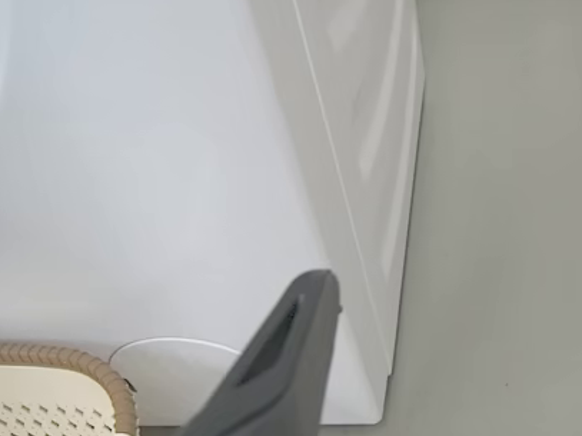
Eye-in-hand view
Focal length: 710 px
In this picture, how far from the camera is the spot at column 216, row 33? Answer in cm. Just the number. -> 29
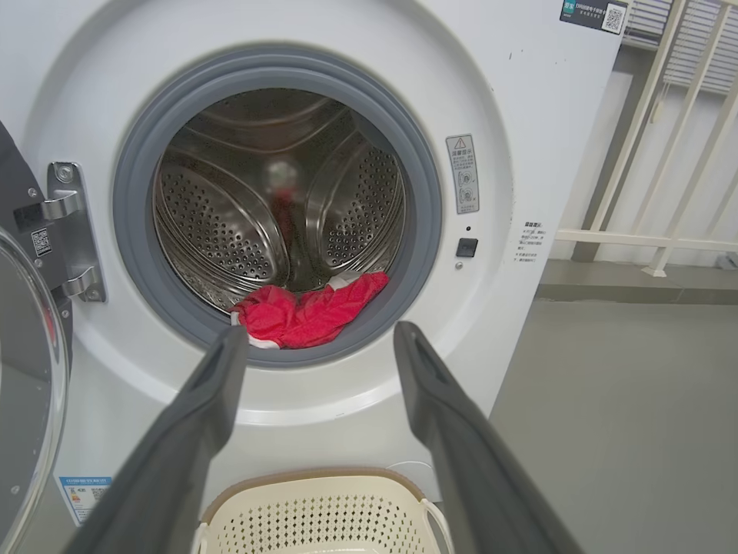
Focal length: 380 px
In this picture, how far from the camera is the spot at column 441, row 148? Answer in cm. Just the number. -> 39
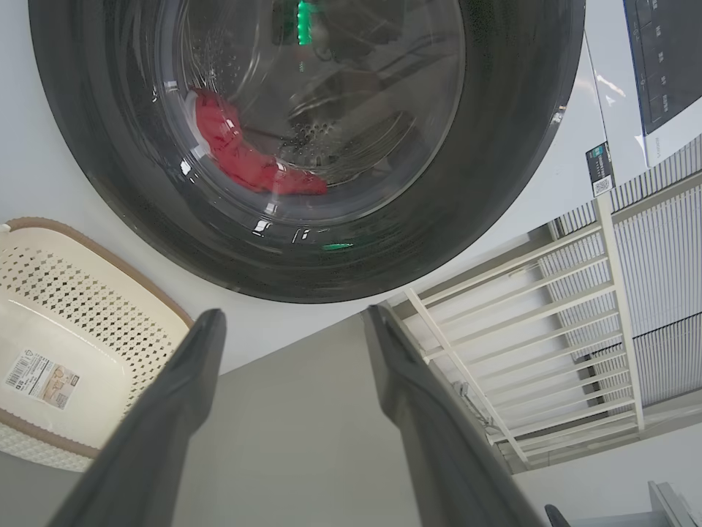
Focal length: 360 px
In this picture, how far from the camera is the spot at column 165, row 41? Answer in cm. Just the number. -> 35
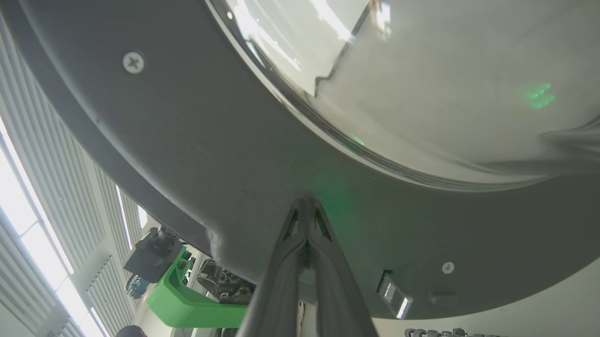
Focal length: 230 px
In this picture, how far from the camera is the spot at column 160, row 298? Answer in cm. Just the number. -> 18
